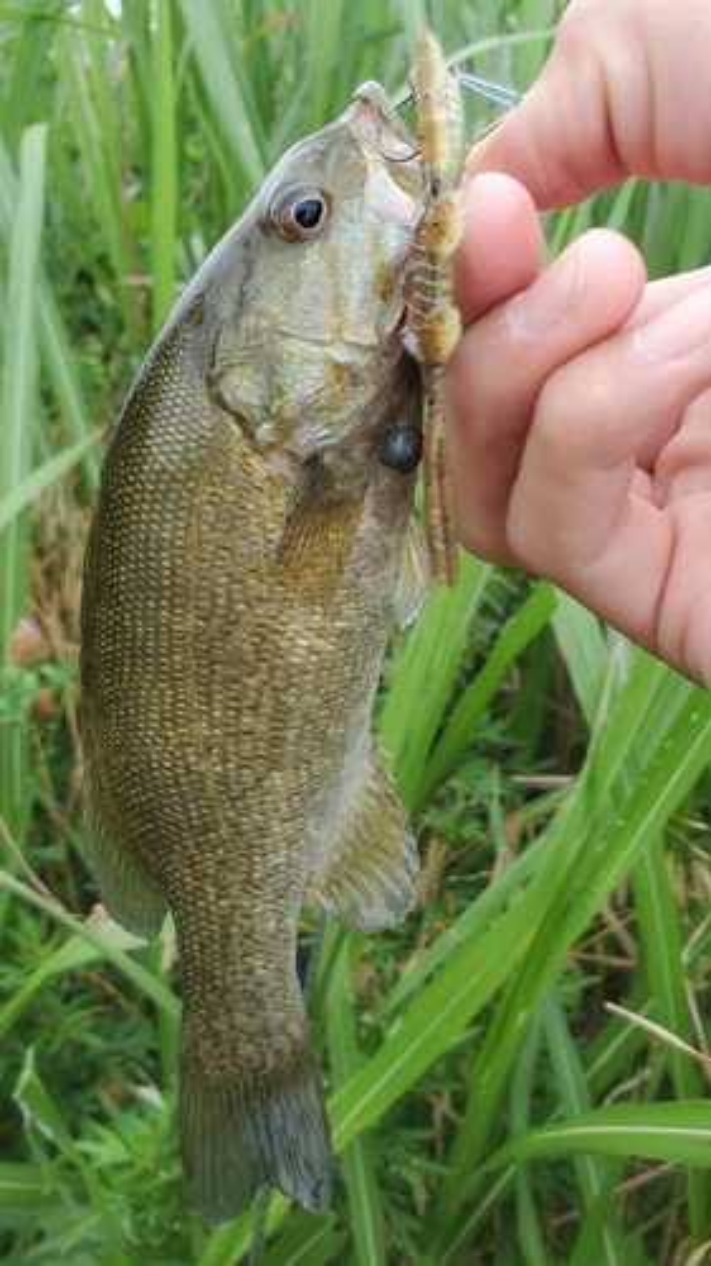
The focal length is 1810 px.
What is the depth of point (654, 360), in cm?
29.8
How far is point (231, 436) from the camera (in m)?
0.33
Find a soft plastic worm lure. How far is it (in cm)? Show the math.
Position in the image: (436, 284)
Endpoints: (426, 31), (441, 583)
Size in pixels = √((441 − 426)² + (583 − 31)²) = 552 px
Physical size ≈ 8.8 cm
Depth = focal length × physical size ÷ size in pixels = 1810 × 8.8 ÷ 552 = 28.9 cm
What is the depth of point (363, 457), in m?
0.33
